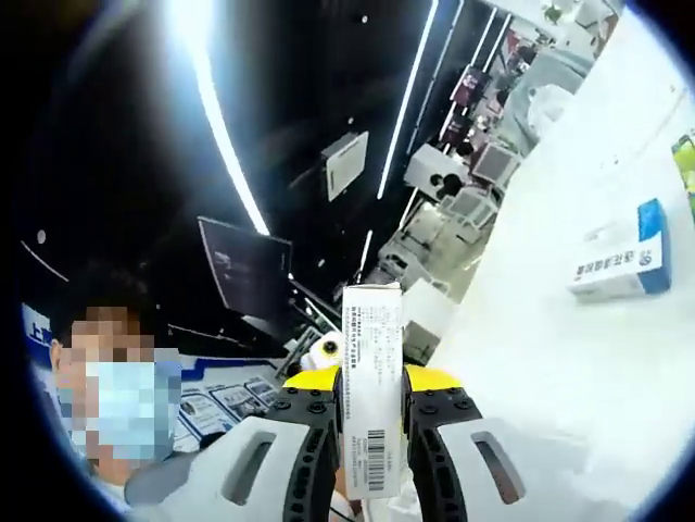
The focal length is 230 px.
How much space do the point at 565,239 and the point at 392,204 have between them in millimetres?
5018

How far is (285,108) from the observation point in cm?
180.9

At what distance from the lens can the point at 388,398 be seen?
0.10 m

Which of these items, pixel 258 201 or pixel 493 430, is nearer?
pixel 493 430

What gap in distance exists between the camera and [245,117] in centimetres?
152.1

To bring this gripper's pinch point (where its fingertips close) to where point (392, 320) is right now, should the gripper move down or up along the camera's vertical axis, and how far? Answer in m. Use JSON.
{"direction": "up", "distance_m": 0.028}

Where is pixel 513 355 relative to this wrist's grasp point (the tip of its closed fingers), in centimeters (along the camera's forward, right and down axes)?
(12.2, 18.2, 6.4)

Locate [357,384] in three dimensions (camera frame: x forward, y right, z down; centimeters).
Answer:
(9.7, -0.5, 5.5)

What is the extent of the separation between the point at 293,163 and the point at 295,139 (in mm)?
318

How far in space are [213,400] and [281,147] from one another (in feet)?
9.56

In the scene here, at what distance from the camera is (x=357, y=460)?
0.279ft

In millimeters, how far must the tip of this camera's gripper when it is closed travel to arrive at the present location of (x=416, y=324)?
1888

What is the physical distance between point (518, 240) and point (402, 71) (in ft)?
12.24

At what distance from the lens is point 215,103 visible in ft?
3.37

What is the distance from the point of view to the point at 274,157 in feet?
7.09

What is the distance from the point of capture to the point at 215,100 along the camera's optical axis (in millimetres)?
1008

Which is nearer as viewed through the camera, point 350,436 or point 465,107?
point 350,436

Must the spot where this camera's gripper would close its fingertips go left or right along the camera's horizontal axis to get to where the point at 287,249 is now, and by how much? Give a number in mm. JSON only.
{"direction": "left", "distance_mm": 266}

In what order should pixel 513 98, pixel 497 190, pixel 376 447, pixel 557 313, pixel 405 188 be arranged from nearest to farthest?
pixel 376 447
pixel 557 313
pixel 513 98
pixel 497 190
pixel 405 188

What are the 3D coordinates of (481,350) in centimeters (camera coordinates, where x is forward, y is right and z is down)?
(34.1, 19.1, 14.4)

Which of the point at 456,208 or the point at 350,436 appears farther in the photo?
the point at 456,208

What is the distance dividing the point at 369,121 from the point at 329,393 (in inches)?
146.78

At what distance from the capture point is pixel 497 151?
6.124 ft

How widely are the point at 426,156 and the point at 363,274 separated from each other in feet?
10.16

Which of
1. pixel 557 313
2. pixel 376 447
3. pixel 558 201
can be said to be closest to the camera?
pixel 376 447

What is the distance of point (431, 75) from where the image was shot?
3.23 metres

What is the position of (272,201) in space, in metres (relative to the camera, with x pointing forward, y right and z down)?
(2.588, -1.192, -0.788)
